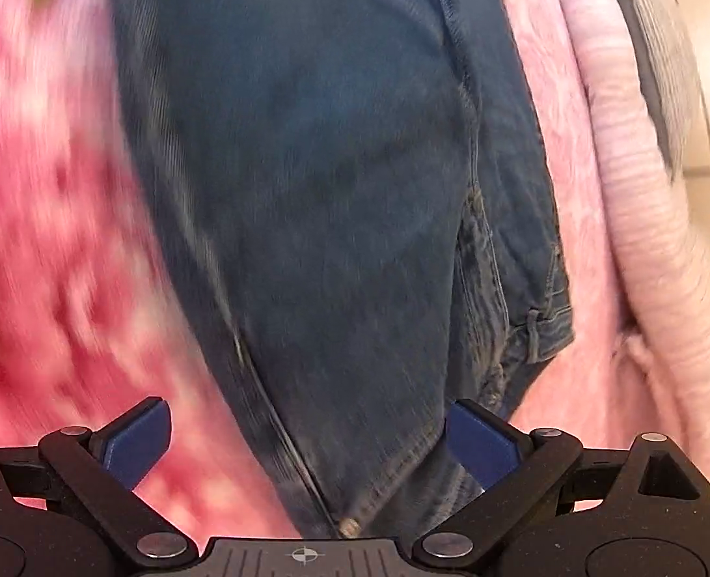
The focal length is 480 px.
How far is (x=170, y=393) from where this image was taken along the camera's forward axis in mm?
171

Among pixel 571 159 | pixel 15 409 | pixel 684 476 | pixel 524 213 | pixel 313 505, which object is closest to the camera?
pixel 684 476

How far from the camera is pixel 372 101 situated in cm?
23.3

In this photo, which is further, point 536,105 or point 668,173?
point 668,173

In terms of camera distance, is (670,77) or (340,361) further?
(670,77)

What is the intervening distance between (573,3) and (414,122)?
0.63 meters

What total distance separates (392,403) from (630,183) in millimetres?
644

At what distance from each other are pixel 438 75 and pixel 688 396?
725 millimetres

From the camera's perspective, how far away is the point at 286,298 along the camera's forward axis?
0.635 ft

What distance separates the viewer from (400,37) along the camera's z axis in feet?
0.86

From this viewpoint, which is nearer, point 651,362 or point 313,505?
point 313,505

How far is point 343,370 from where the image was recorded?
0.22 meters

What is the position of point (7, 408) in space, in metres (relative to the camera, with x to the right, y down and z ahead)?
(-0.116, 0.041, 0.130)

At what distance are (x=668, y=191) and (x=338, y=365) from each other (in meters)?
0.75

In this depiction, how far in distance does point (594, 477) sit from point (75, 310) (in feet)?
0.52

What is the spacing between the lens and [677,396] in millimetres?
698

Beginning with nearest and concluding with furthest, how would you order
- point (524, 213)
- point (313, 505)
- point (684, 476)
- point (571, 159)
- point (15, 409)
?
point (684, 476) → point (15, 409) → point (313, 505) → point (524, 213) → point (571, 159)

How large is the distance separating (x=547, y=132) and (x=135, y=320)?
0.49 metres

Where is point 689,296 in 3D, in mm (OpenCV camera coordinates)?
(556, 11, 664)

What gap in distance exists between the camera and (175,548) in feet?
0.18

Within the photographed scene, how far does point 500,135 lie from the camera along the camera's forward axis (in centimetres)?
37.7

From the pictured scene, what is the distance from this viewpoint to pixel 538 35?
555 mm

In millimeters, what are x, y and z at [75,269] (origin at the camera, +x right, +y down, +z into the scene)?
(-94, -7, 145)
